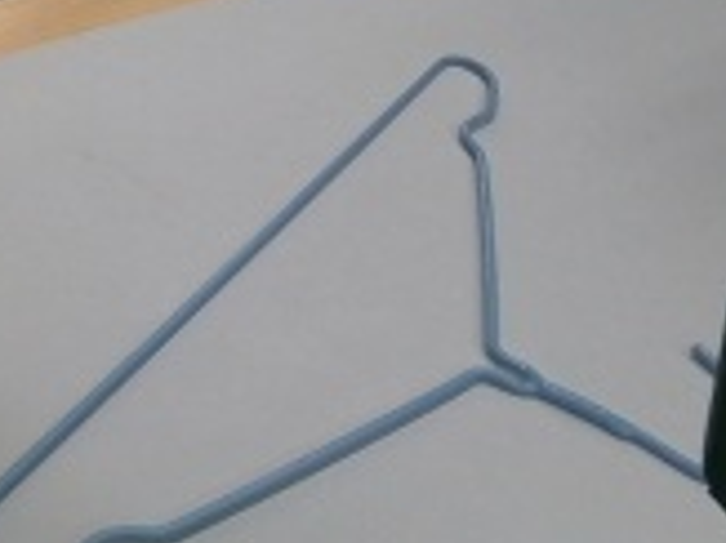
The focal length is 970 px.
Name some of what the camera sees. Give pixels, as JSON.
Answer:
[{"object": "hanger", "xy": [305, 376]}]

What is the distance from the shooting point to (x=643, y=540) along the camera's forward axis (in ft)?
1.00

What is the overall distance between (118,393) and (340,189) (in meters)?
0.15

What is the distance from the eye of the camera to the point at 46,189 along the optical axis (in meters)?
0.38

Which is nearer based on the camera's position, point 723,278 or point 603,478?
point 603,478

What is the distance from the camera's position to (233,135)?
432 millimetres

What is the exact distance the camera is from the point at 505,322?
0.37 meters

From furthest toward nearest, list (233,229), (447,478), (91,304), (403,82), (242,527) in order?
(403,82) → (233,229) → (91,304) → (447,478) → (242,527)

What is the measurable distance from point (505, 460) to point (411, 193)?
14.0 cm

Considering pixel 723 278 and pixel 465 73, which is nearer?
pixel 723 278

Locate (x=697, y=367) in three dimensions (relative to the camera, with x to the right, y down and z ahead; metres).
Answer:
(0.116, 0.034, 0.366)

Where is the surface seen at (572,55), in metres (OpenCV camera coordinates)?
(0.108, -0.114, 0.536)

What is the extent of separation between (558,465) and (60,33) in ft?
1.15

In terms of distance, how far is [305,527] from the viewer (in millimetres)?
285

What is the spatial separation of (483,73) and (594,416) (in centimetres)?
22.6

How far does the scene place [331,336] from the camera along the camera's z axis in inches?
13.64

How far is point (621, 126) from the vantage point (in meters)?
0.49

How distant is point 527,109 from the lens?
1.595 feet
